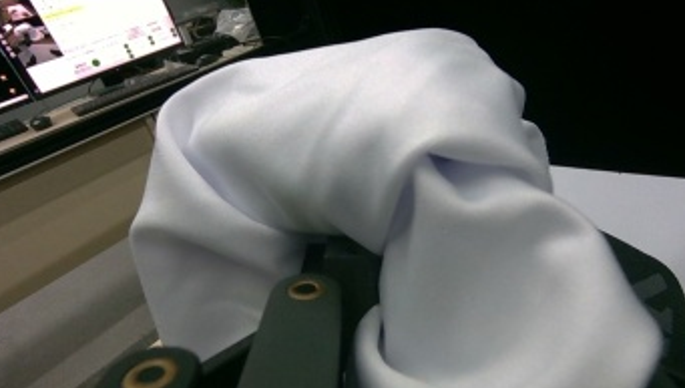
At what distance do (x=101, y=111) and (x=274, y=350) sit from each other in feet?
3.96

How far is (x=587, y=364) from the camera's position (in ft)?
0.19

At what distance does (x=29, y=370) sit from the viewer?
5.456 feet

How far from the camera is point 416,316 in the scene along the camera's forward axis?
0.07 meters

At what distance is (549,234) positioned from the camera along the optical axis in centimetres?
6.7

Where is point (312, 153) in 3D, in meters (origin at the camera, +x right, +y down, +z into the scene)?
(-0.005, -0.007, 0.081)

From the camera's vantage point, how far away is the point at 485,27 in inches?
42.36

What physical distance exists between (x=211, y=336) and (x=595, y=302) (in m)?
0.08

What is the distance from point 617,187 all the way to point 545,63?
64.4 centimetres

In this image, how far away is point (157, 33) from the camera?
1854 mm

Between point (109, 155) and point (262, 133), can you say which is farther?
point (109, 155)

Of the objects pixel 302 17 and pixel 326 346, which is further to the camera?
pixel 302 17

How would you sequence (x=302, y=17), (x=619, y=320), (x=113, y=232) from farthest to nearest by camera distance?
(x=113, y=232)
(x=302, y=17)
(x=619, y=320)

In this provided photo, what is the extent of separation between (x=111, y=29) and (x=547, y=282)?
203.1cm

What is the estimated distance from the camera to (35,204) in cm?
143.5

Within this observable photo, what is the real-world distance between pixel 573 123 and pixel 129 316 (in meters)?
1.72

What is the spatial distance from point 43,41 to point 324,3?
3.449 feet

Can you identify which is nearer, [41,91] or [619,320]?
[619,320]

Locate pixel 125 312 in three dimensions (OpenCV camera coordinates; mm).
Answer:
(-870, 478, 1808)

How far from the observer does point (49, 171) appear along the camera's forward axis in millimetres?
1443

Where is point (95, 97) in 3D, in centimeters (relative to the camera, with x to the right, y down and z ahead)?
(-92.9, -36.4, 169.6)

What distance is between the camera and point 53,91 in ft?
5.49

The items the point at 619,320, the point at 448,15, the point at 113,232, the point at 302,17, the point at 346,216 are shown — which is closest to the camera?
the point at 619,320
